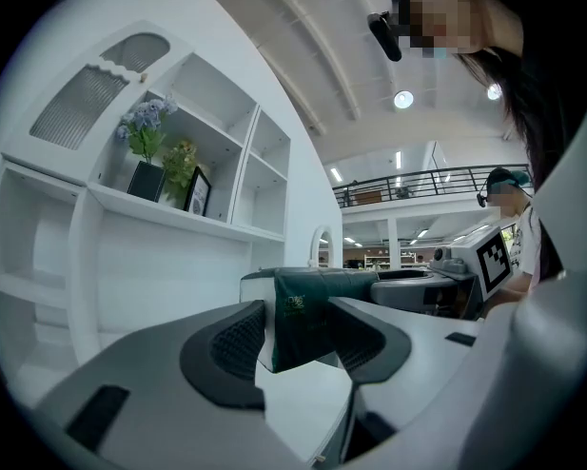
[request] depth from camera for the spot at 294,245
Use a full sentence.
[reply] The picture puts the spot at 294,245 at a depth of 1.20 meters.
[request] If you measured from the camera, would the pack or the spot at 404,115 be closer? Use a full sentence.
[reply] Looking at the pack and the spot at 404,115, what sits nearer the lens is the pack.
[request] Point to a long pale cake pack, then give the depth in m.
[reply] I can't see the long pale cake pack here.
